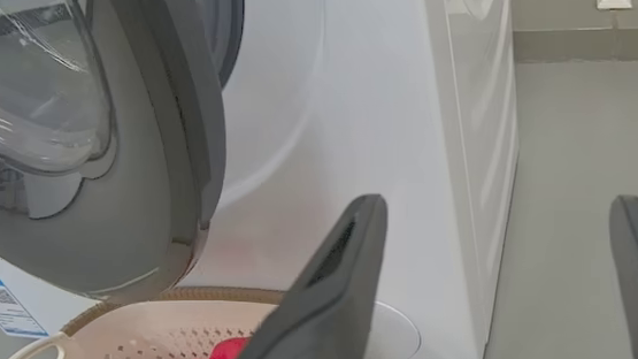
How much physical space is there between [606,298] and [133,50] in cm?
56.1

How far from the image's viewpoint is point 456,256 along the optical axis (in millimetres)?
464

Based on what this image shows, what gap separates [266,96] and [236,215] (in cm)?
11.8

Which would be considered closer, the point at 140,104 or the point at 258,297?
the point at 140,104

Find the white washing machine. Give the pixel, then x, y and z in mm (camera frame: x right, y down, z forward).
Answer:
(389, 53), at (45, -83, 374)

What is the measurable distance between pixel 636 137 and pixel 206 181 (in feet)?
2.58

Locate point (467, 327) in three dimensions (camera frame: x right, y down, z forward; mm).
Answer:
(135, 140, 515)

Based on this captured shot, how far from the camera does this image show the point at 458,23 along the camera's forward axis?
0.43m

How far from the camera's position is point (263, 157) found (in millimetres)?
491

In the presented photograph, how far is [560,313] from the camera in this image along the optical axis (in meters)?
0.61

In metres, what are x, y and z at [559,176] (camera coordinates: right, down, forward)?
(0.363, -0.003, 0.815)

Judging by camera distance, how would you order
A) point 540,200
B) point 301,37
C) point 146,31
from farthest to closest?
point 540,200 > point 301,37 > point 146,31

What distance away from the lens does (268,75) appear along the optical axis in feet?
1.46

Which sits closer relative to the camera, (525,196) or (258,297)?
(258,297)

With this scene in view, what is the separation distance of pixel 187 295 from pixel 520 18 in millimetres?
926

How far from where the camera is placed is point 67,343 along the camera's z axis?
23.88 inches

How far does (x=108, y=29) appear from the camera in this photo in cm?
27.9

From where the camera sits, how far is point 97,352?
62.3 centimetres
